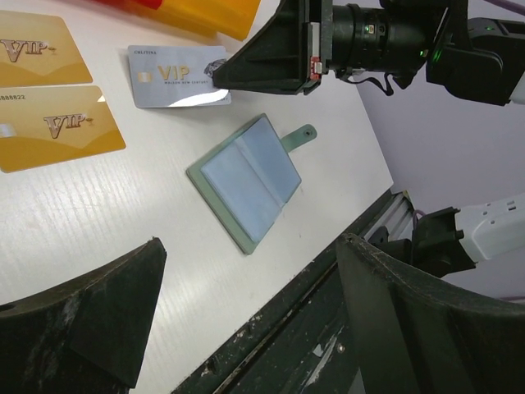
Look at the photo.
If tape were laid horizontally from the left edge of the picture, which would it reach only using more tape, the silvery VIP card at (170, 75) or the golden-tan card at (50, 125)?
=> the silvery VIP card
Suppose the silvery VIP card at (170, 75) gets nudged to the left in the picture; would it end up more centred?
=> no
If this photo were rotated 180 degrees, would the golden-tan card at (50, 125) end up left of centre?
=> no
